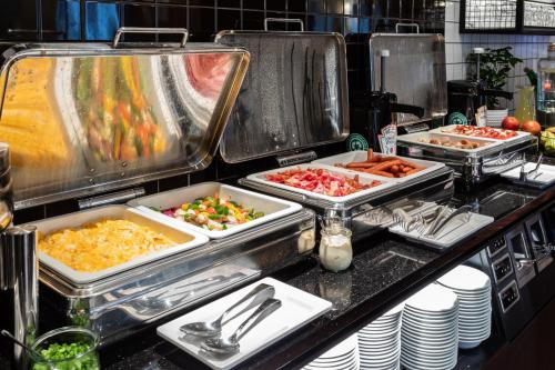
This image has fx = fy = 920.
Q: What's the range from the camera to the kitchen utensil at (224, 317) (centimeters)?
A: That's 173.9 cm.
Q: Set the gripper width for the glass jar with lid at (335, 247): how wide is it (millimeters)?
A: The glass jar with lid at (335, 247): about 70 mm.
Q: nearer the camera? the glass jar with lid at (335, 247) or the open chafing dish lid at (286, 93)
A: Should be the glass jar with lid.
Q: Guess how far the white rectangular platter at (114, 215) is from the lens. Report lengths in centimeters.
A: It's about 201.8 cm away.
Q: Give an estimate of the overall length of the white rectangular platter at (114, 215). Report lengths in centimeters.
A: That's around 35.3 cm.
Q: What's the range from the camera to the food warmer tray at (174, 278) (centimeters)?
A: About 172.2 cm from the camera.
